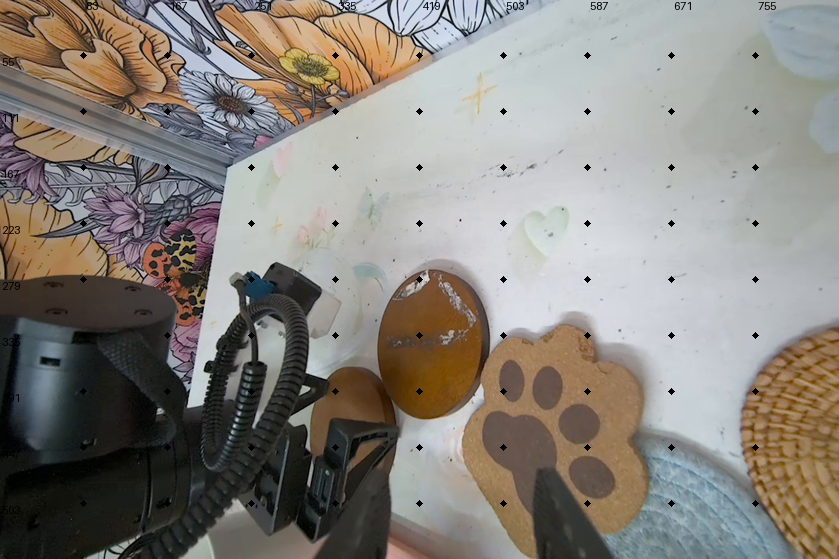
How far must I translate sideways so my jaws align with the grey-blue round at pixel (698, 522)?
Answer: 11.5 cm to the right
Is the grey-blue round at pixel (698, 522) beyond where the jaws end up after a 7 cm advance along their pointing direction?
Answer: nope
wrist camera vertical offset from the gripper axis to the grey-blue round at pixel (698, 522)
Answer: 9.5 cm down
